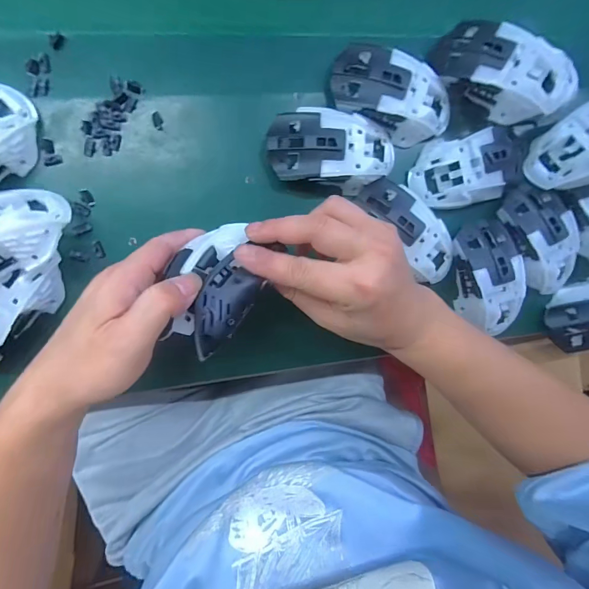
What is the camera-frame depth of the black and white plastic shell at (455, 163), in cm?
34.7
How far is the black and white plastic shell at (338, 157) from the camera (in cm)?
32.6
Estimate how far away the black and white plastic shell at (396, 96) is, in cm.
33.1
